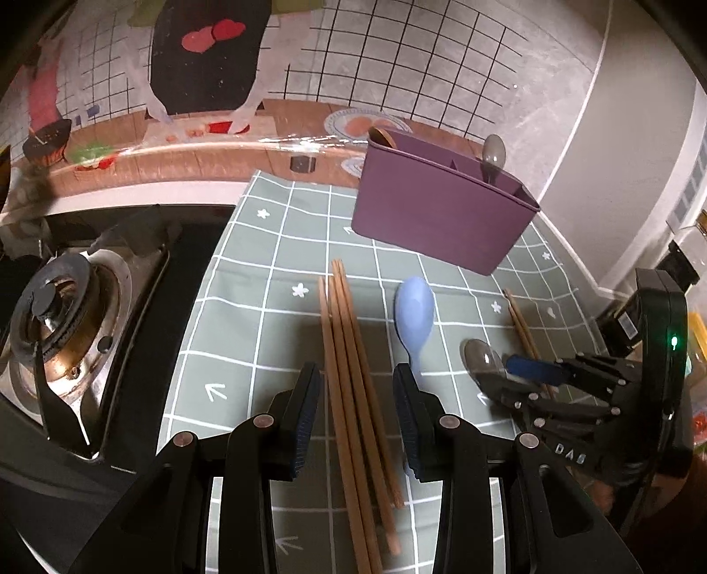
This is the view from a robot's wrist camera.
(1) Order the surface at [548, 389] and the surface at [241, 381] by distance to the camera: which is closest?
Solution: The surface at [241, 381].
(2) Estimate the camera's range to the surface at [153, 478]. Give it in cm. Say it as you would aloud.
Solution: Five centimetres.
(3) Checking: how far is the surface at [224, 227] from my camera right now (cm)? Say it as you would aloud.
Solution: Twenty-five centimetres.
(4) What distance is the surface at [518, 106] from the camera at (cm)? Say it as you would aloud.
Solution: Twenty-six centimetres.
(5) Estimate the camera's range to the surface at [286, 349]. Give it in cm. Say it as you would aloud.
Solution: Nineteen centimetres.
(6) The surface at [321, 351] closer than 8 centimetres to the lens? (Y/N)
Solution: N.
